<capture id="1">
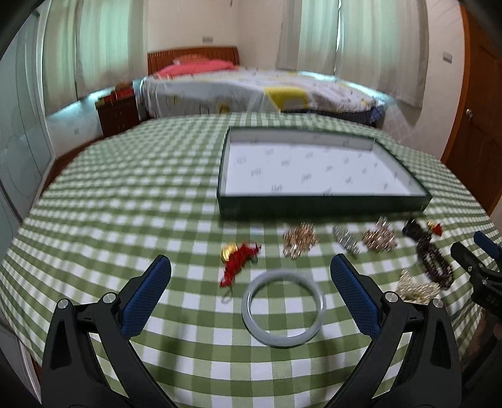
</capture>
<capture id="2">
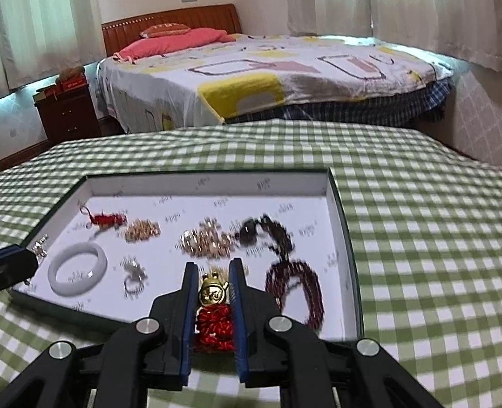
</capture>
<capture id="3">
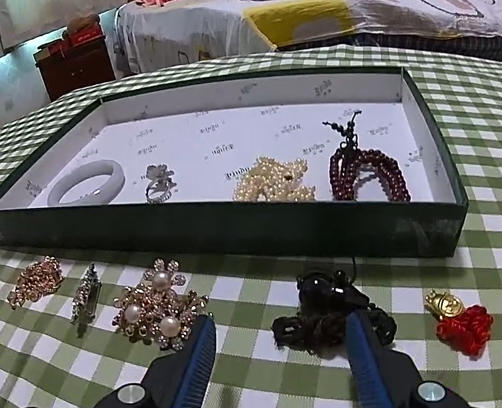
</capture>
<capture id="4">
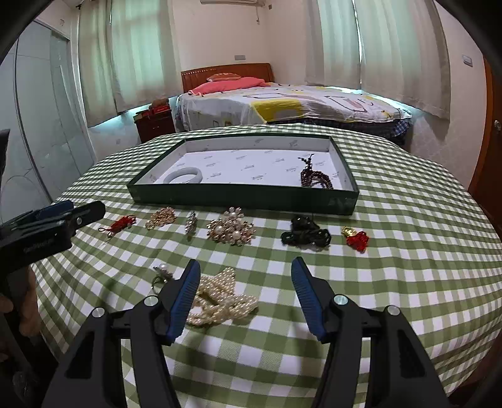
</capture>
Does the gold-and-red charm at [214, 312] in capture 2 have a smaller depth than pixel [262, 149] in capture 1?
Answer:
yep
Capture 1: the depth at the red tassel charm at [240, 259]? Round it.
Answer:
approximately 7 inches
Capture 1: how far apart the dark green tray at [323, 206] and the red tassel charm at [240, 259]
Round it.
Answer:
approximately 4 inches
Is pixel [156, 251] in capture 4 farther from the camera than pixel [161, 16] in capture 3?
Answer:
nope
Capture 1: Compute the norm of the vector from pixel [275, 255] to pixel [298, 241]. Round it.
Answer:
approximately 1 inch
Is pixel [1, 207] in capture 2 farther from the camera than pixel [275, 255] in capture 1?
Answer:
yep
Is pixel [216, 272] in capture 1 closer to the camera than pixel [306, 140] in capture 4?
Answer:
yep
